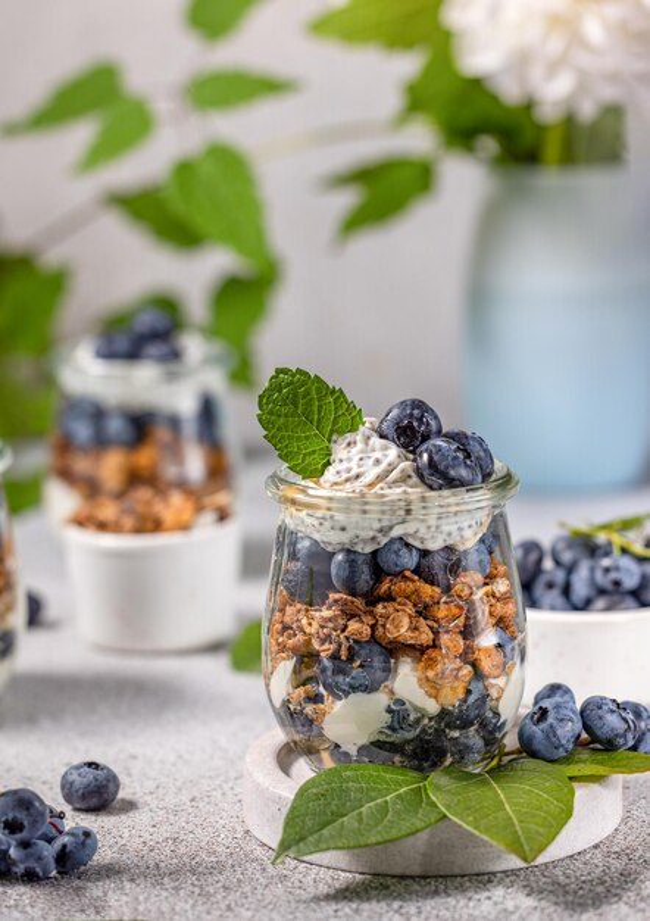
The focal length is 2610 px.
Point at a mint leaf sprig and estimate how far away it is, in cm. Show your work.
Position in the image: (305, 418)
Opposite edges: (284, 368), (324, 470)
Size in the image = √((324 − 284)² + (470 − 368)²) = 110 px
True size ≈ 3.4 cm
Distance from the camera = focal length × true size ÷ size in the image = 2610 × 3.4 ÷ 110 = 80.7 cm
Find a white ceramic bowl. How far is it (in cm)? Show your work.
Position in the image: (156, 586)
Opposite edges: (72, 586), (237, 584)
Size in the image = √((237 − 72)² + (586 − 584)²) = 165 px
True size ≈ 6.7 cm
Distance from the camera = focal length × true size ÷ size in the image = 2610 × 6.7 ÷ 165 = 106.0 cm
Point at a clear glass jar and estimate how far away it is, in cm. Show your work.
Position in the image: (393, 626)
Opposite edges: (381, 496), (408, 767)
Size in the image = √((408 − 381)² + (767 − 496)²) = 272 px
True size ≈ 8.4 cm
Distance from the camera = focal length × true size ÷ size in the image = 2610 × 8.4 ÷ 272 = 80.6 cm
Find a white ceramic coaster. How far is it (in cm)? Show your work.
Position in the image: (421, 848)
Opposite edges: (244, 804), (606, 836)
Size in the image = √((606 − 244)² + (836 − 804)²) = 363 px
True size ≈ 11.3 cm
Distance from the camera = focal length × true size ÷ size in the image = 2610 × 11.3 ÷ 363 = 81.2 cm
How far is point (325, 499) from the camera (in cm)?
80.3
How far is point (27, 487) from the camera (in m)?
1.287
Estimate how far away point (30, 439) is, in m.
1.469
